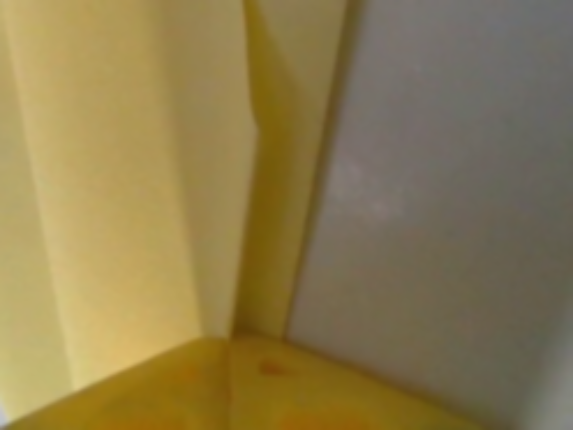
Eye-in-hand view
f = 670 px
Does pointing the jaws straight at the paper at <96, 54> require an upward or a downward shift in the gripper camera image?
up
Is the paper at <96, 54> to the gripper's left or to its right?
left
